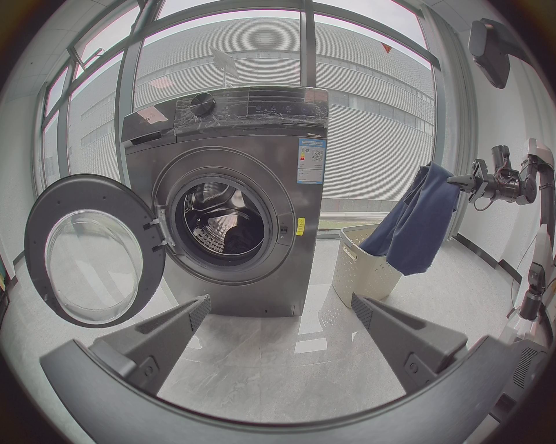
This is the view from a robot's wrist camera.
What's the camera depth reading for the point at 402,225? (Unit: cm) Return JSON. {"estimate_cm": 31.3}
Tell me which of the point at 336,317 and the point at 285,155 sits nearer to the lens. Return JSON. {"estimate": "point at 285,155"}
How far from the camera would you say the drum near 240,231 is? (Unit: cm) Return JSON. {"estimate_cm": 58.7}
